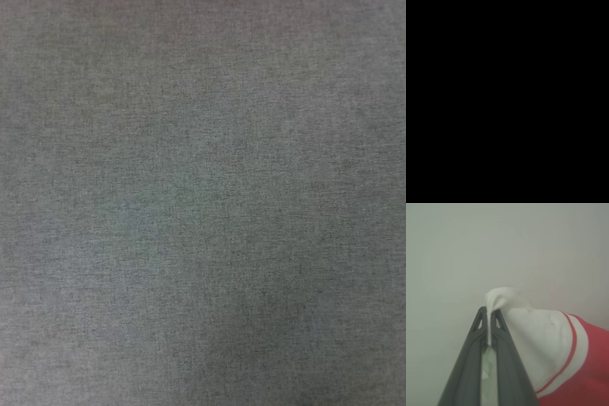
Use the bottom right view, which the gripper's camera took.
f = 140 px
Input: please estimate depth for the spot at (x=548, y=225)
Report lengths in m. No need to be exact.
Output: 0.25 metres
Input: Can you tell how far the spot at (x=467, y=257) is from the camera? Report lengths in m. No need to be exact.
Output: 0.23 metres
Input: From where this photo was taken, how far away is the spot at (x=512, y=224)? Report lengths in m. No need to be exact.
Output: 0.23 metres
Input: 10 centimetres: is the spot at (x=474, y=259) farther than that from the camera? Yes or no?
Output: Yes
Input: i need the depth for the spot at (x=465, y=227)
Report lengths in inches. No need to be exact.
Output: 8 inches
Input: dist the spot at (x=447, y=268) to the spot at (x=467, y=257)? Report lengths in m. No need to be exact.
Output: 0.04 metres
